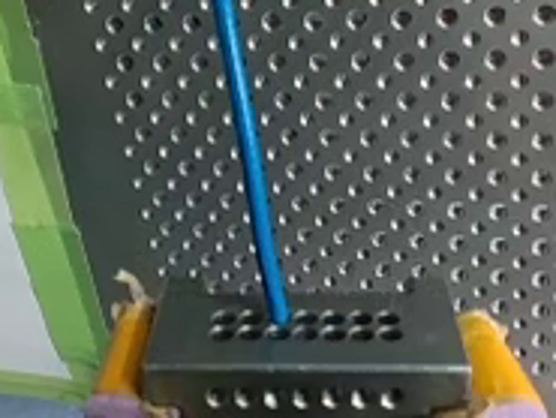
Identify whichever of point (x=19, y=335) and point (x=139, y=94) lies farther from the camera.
Looks like point (x=19, y=335).
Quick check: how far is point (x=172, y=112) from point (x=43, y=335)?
They're about 211 mm apart.
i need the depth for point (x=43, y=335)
Estimated at 591 mm.
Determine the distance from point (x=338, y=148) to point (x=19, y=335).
About 276 mm apart.
